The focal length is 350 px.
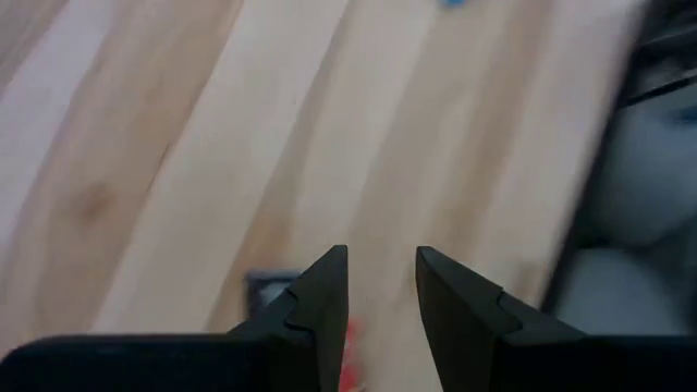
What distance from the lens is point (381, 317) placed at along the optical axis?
0.643 ft

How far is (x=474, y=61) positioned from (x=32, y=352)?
224mm

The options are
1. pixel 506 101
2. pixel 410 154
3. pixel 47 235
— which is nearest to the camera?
pixel 47 235

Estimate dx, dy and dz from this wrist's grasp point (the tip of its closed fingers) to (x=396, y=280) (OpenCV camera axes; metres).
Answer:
(0.015, 0.026, 0.088)

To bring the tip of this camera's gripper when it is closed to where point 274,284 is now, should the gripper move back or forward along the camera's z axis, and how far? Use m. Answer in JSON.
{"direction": "forward", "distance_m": 0.061}

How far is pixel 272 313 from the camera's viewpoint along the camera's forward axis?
6.5 cm

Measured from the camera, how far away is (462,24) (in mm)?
204

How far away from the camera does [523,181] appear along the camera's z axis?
8.81 inches

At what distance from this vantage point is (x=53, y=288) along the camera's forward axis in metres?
0.15

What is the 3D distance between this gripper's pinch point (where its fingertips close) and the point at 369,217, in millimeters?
82

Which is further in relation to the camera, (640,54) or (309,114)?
(640,54)

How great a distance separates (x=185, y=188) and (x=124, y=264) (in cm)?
4.2

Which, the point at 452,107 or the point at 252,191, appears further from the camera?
the point at 452,107

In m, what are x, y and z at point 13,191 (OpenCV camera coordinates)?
(-0.136, -0.003, 0.140)

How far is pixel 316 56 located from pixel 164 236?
11.3 cm

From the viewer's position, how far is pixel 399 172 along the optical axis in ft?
0.64

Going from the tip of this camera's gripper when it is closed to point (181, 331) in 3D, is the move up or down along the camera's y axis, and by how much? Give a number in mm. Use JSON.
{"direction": "down", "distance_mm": 42}

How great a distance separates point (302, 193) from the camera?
17.9cm

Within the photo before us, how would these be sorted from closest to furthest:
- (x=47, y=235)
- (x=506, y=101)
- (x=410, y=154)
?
(x=47, y=235) → (x=410, y=154) → (x=506, y=101)

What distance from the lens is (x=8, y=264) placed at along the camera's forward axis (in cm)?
14.1

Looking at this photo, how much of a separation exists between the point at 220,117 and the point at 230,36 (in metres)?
0.04

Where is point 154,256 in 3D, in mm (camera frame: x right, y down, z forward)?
(-89, 26, 158)

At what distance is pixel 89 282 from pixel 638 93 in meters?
0.34

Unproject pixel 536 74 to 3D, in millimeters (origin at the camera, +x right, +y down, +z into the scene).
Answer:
(118, -79, 223)

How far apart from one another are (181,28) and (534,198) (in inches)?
8.68

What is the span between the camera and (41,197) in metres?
0.14

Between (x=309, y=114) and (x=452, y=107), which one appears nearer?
(x=309, y=114)
